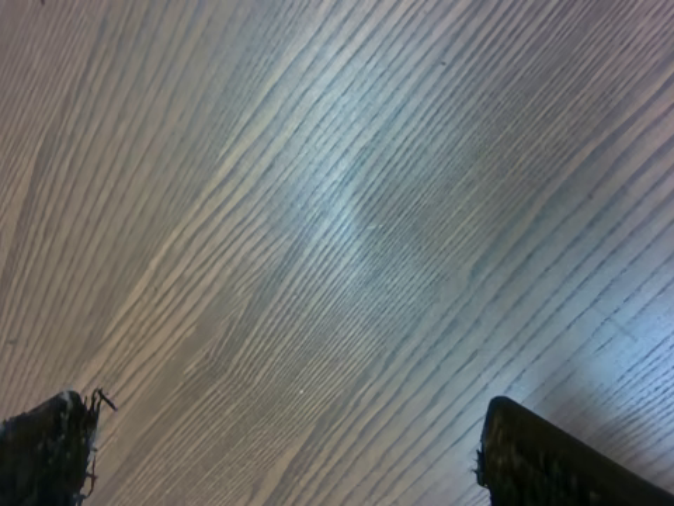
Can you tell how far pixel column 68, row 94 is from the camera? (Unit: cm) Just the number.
30.3
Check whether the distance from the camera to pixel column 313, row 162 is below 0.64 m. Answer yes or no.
yes
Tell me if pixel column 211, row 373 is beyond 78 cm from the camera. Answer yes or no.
no
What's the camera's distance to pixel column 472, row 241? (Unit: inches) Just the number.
10.9
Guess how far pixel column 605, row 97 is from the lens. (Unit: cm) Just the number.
24.8
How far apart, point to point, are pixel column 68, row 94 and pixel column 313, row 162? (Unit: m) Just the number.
0.185
